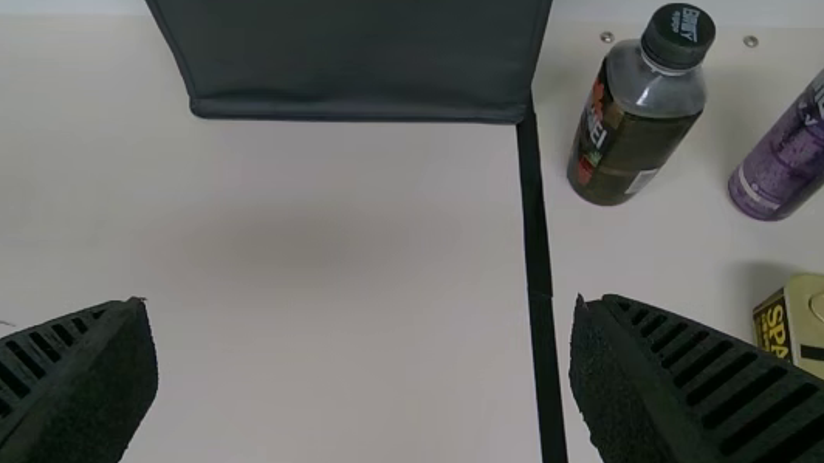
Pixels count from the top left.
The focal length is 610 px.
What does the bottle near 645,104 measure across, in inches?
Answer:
about 2.8 in
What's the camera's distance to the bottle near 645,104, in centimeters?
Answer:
about 39.7 cm
